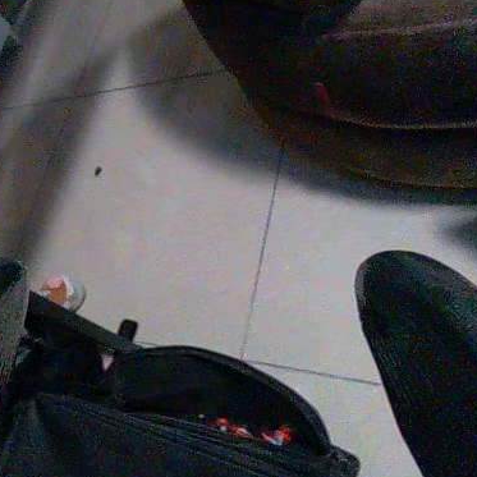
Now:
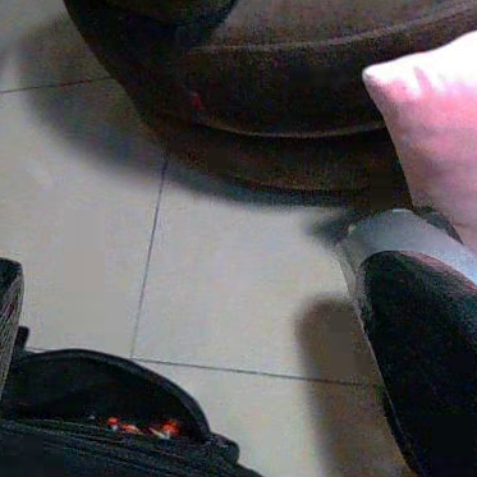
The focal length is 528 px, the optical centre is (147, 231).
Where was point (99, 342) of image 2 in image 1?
[208, 340]
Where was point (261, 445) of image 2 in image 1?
[384, 462]
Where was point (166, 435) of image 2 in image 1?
[278, 441]
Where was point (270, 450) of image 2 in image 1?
[395, 469]
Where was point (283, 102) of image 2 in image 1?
[423, 91]
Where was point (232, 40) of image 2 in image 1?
[367, 24]
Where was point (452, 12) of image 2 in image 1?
out of view
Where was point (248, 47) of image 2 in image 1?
[386, 32]
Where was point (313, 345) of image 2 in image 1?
hidden
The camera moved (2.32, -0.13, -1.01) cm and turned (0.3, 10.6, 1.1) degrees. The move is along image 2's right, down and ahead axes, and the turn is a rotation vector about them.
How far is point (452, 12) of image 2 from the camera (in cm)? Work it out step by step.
Match in image 1: out of view, so can't triangulate
Depth ≈ 45.2 cm
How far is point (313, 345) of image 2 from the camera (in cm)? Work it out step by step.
Match in image 1: hidden, so can't triangulate
Depth ≈ 71.6 cm
